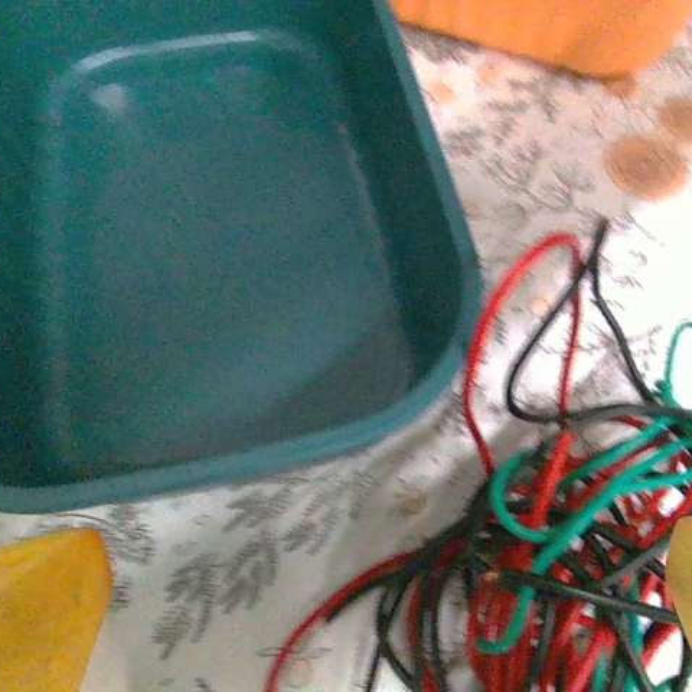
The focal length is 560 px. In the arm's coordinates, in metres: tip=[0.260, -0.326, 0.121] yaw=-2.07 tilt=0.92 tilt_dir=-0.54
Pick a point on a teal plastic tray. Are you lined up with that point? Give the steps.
Teal plastic tray: at (192, 260)
Going straight down, the gripper lands at: (371, 589)
Error right in the image ≈ -0.073 m
Error up in the image ≈ 0.125 m
Image right, in the arm's axes = (cos(yaw), sin(yaw)) = (cos(-2.07), sin(-2.07)) = (-0.479, -0.878)
Image up, in the arm's axes = (-sin(yaw), cos(yaw)) = (0.878, -0.479)
Move = error right × image right + error up × image up = -0.073 × (-0.479, -0.878) + 0.125 × (0.878, -0.479) = (0.145, 0.004) m
Target = tip + move = (0.260, -0.326) + (0.145, 0.004) = (0.405, -0.322) m
Distance to move = √(0.145² + 0.004²) = 0.145 m
Lined up (within 0.02 m)? 0.145 ≥ 0.02, so no
